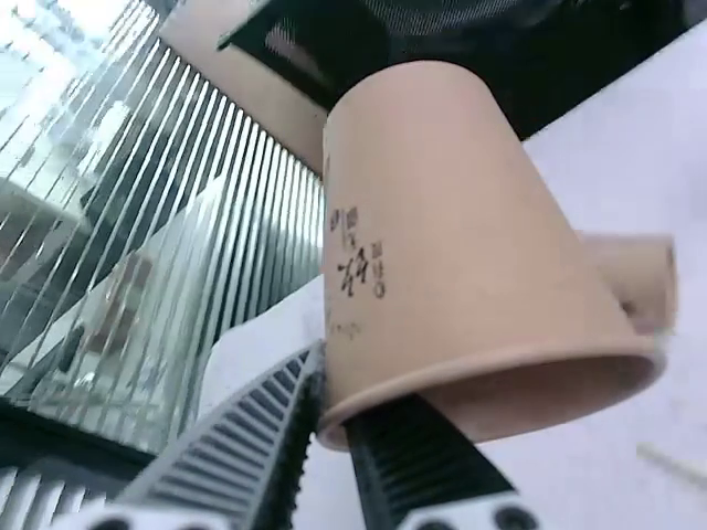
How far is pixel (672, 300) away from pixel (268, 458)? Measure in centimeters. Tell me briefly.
Around 26.8cm.
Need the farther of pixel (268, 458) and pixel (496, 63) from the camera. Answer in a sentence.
It's pixel (496, 63).
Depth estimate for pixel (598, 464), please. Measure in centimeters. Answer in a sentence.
It's 28.1cm away.
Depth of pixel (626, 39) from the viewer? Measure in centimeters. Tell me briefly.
Around 61.2cm.
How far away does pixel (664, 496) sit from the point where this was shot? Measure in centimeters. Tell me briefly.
25.4cm or so.
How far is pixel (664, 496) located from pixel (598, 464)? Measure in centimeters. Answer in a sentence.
My estimate is 3.5cm.
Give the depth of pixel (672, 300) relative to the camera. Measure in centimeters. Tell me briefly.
27.8cm or so.
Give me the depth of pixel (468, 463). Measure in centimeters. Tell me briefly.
9.2cm or so.
